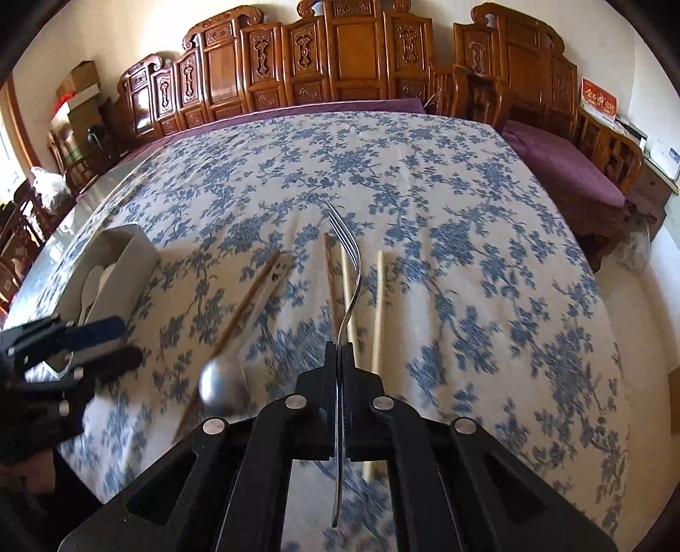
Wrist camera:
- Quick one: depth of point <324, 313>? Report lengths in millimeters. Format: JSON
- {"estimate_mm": 214}
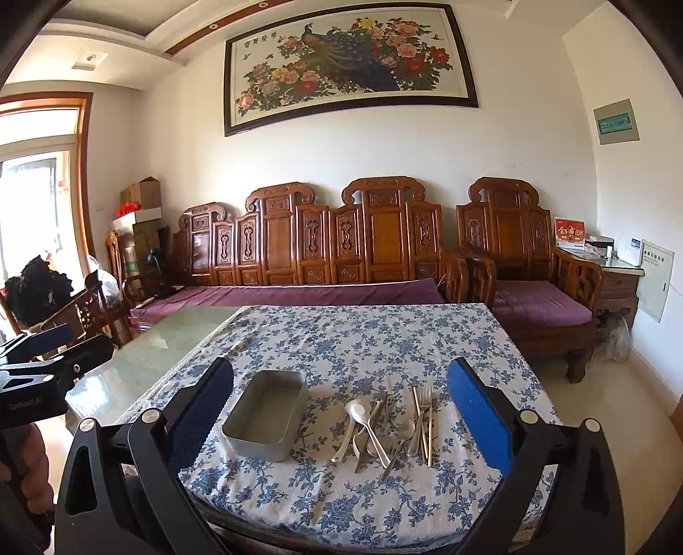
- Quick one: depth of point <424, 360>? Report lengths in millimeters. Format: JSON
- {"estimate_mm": 635}
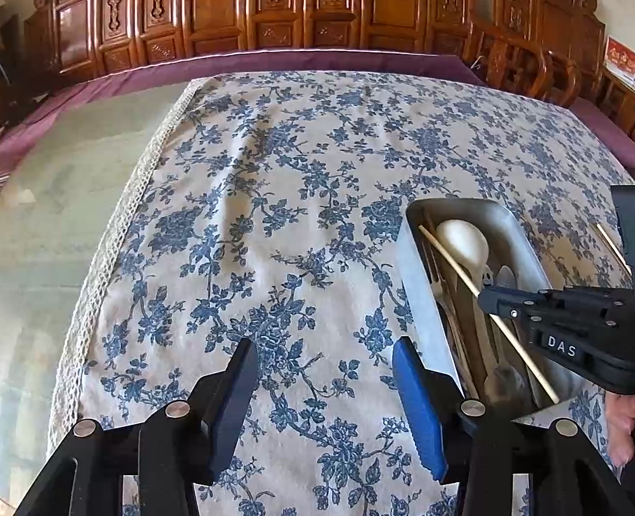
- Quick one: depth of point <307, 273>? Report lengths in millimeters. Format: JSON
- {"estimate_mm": 309}
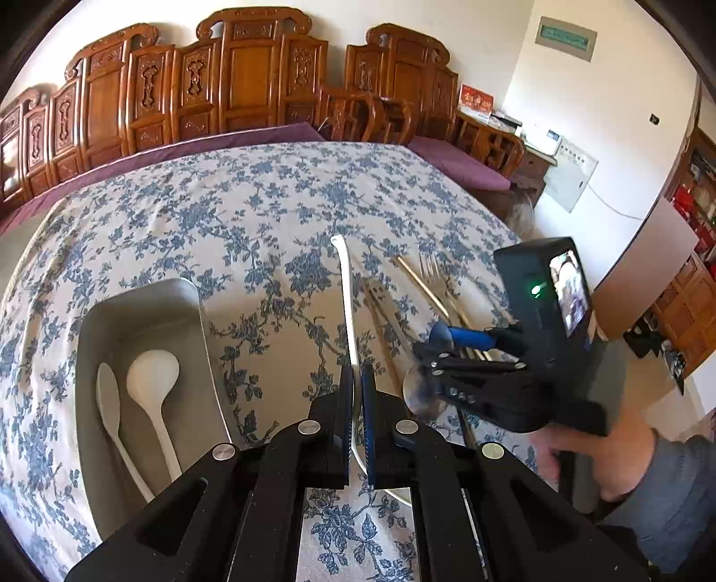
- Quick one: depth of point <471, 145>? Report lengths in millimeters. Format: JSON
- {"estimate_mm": 1259}
